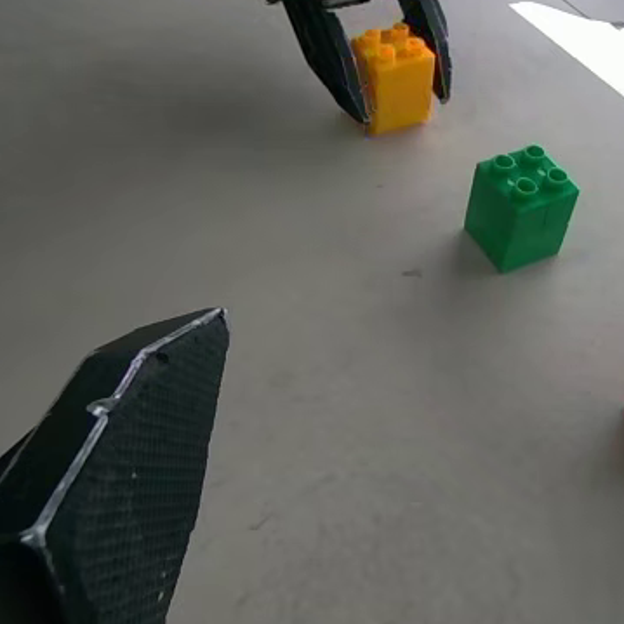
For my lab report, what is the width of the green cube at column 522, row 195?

50 mm

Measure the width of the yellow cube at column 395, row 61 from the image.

33 mm

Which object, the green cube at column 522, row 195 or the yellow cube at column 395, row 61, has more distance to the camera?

The yellow cube

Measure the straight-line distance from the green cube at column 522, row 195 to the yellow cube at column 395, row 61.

99 mm

